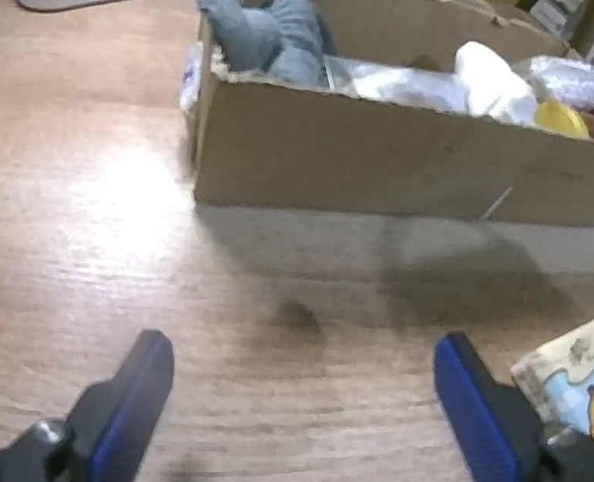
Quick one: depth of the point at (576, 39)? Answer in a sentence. The point at (576, 39) is at a depth of 408 mm.
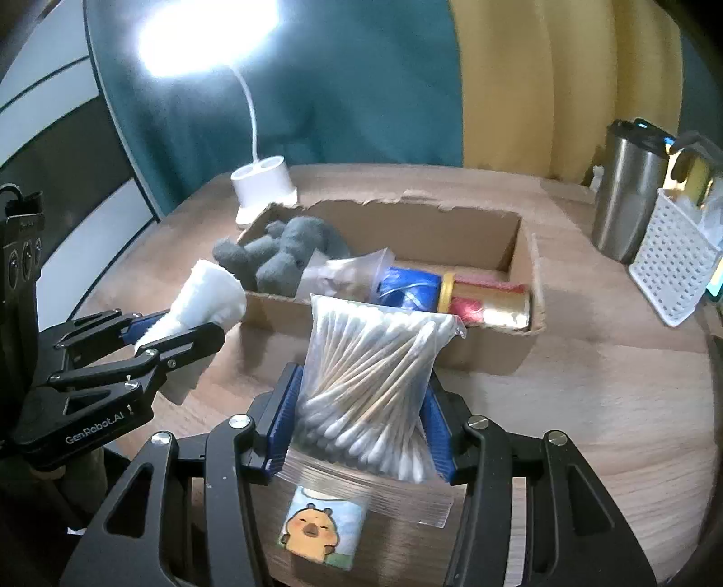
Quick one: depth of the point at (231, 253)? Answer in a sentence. The point at (231, 253) is at a depth of 229 mm.
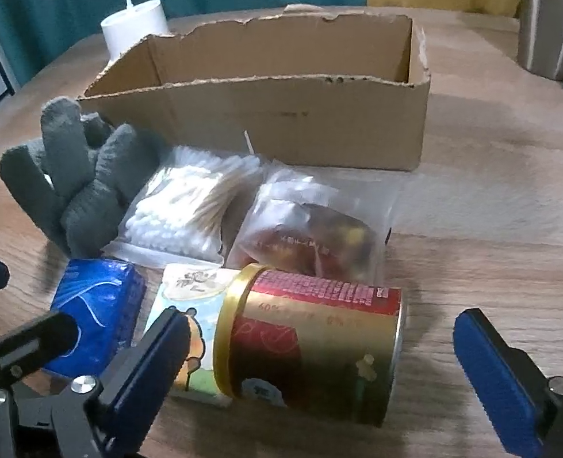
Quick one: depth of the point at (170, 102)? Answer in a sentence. The point at (170, 102) is at a depth of 211 mm.
